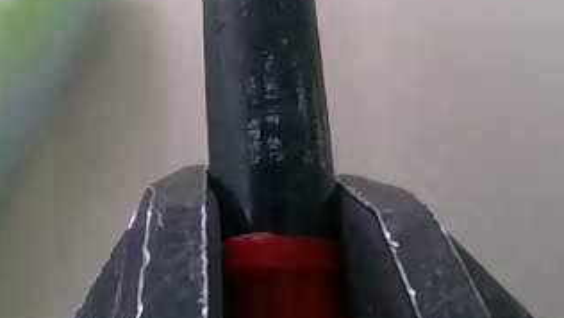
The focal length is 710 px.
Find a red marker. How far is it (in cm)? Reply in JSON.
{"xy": [268, 43], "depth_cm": 9.9}
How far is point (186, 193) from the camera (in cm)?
8.5
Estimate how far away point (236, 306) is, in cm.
8.0
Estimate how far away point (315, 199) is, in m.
0.087
